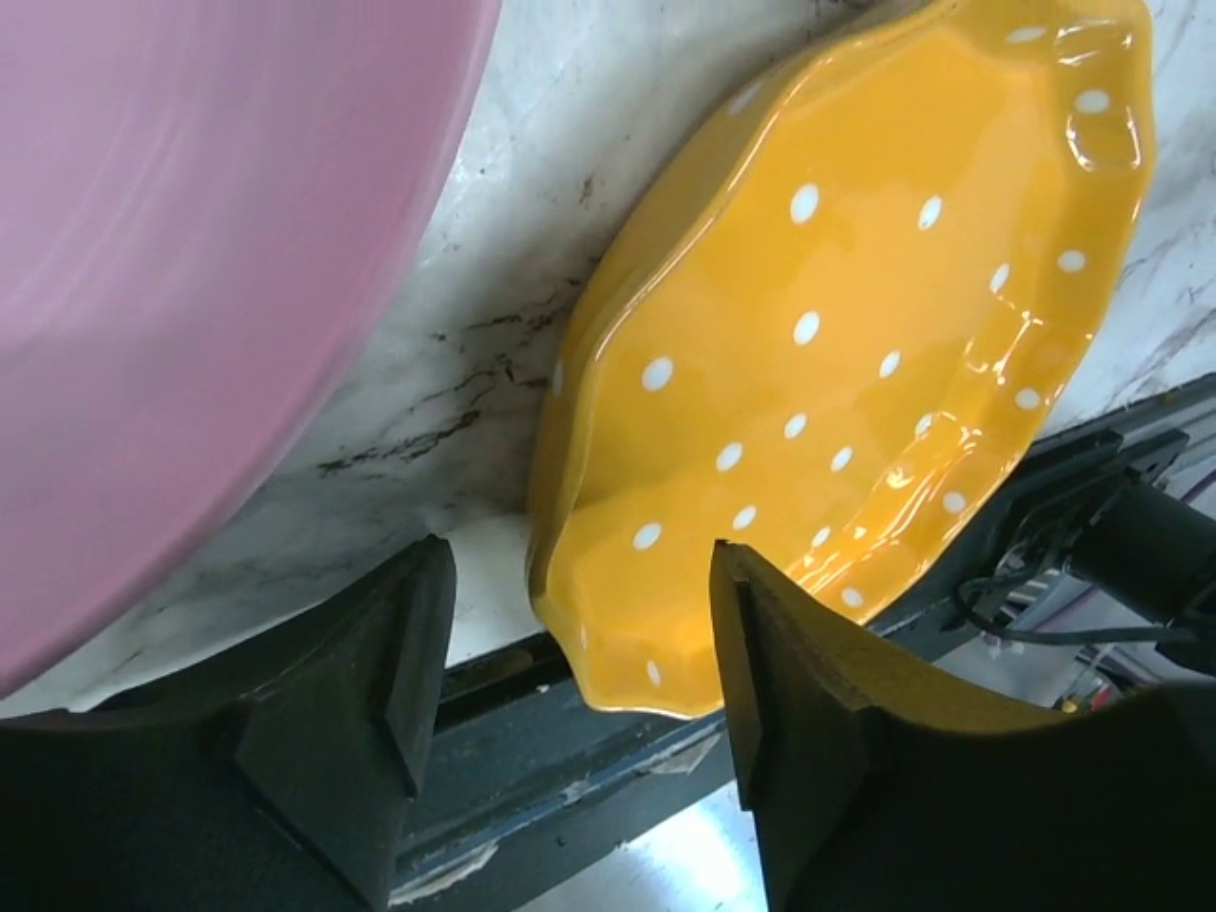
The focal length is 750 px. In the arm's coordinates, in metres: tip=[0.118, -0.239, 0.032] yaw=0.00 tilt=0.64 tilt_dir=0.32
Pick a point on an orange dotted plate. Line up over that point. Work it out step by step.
Orange dotted plate: at (833, 323)
Spot straight below the gripper: (552, 529)
Offset right in the picture ≈ 0.078 m
Offset up in the picture ≈ 0.025 m
Picture right, in the arm's axes = (cos(yaw), sin(yaw)) = (cos(0.00), sin(0.00)) = (1.000, 0.000)
Picture up, in the arm's axes = (-sin(yaw), cos(yaw)) = (0.000, 1.000)
Move = offset right × picture right + offset up × picture up = 0.078 × (1.000, 0.000) + 0.025 × (0.000, 1.000) = (0.078, 0.025) m
Goal = tip + move = (0.118, -0.239) + (0.078, 0.025) = (0.196, -0.214) m
Length of the move = √(0.078² + 0.025²) = 0.082 m
Lined up before moving (within 0.02 m)? 0.082 ≥ 0.02, so no
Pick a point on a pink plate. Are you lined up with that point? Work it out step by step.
Pink plate: at (225, 166)
Spot straight below the gripper: (552, 529)
Offset right in the picture ≈ -0.040 m
Offset up in the picture ≈ 0.082 m
Picture right, in the arm's axes = (cos(yaw), sin(yaw)) = (cos(0.00), sin(0.00)) = (1.000, 0.000)
Picture up, in the arm's axes = (-sin(yaw), cos(yaw)) = (0.000, 1.000)
Move = offset right × picture right + offset up × picture up = -0.040 × (1.000, 0.000) + 0.082 × (0.000, 1.000) = (-0.040, 0.082) m
Goal = tip + move = (0.118, -0.239) + (-0.040, 0.082) = (0.078, -0.157) m
Length of the move = √((-0.040)² + 0.082²) = 0.091 m
Lined up (within 0.02 m)? 0.091 ≥ 0.02, so no
